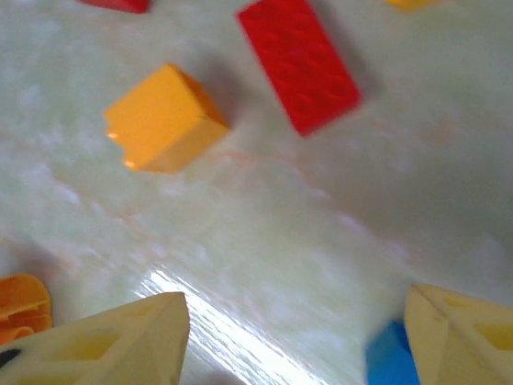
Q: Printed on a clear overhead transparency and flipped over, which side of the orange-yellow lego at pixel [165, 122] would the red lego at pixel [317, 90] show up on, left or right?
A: Left
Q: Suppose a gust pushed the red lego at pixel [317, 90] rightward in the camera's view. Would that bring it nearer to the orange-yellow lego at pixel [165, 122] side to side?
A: No
